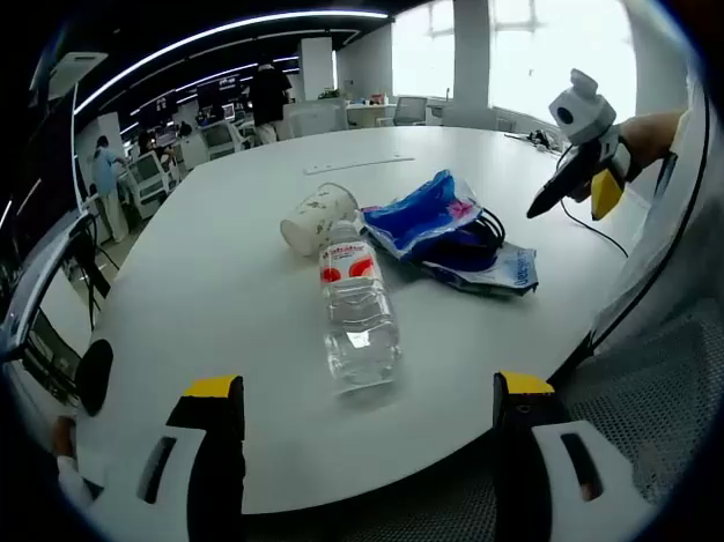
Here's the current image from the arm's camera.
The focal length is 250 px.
estimated depth of the point at [441, 272] = 24.8 centimetres
the point at [487, 305]/the point at [515, 125] farther from lens = the point at [515, 125]
the point at [554, 355] distance to camera = 16.6 centimetres
real distance the point at [515, 125] to the point at [441, 272] = 276.7 centimetres
distance from camera to the point at [574, 253] = 27.5 centimetres
depth at the point at [406, 273] = 26.2 centimetres
the point at [361, 142] observed depth = 77.1 centimetres
